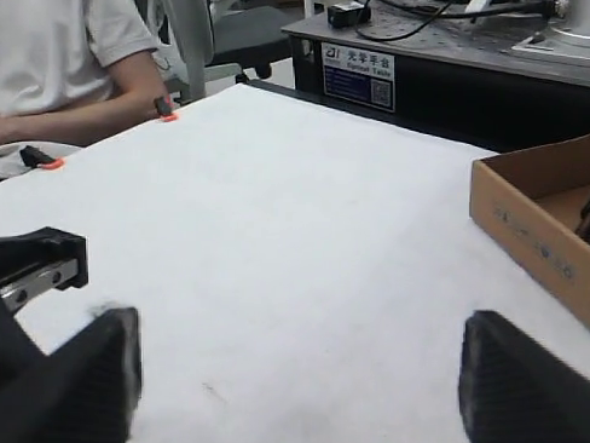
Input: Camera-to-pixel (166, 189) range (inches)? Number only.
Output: 21.7
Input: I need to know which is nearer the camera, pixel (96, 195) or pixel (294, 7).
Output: pixel (96, 195)
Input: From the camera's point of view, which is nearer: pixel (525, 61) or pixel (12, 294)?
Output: pixel (12, 294)
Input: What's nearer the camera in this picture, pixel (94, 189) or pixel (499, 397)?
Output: pixel (499, 397)
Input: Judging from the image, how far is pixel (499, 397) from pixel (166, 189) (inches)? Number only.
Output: 18.8
